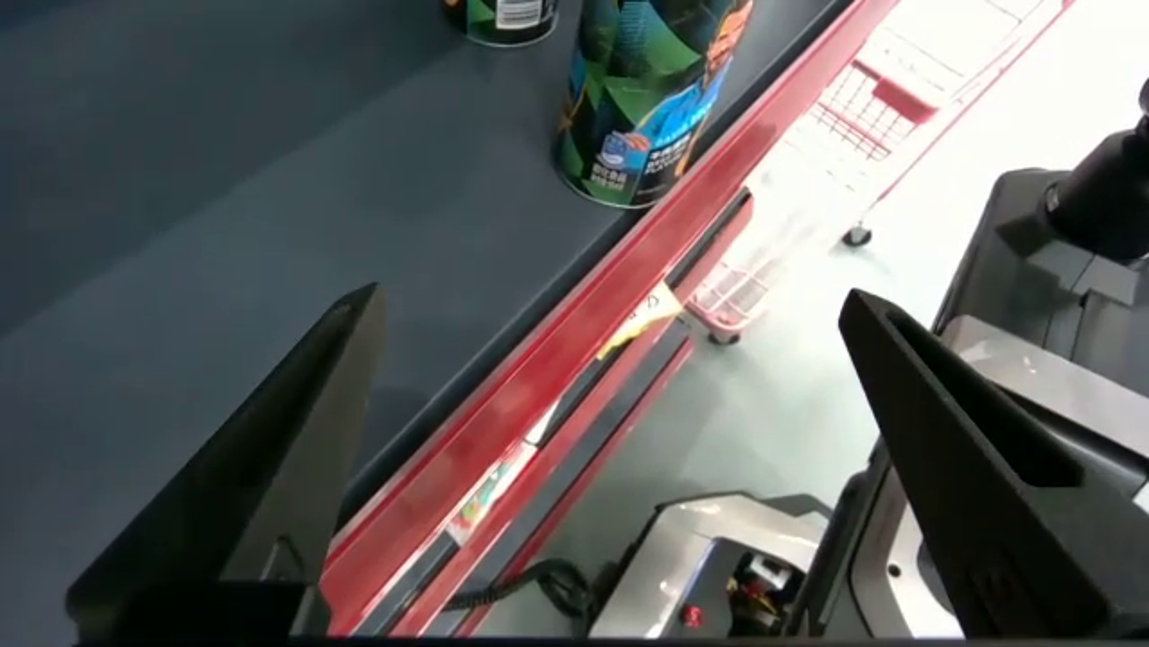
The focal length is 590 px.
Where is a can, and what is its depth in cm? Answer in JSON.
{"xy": [656, 45], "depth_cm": 21.2}
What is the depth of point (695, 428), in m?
1.27
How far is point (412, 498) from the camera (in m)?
0.22
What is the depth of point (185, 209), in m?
0.25
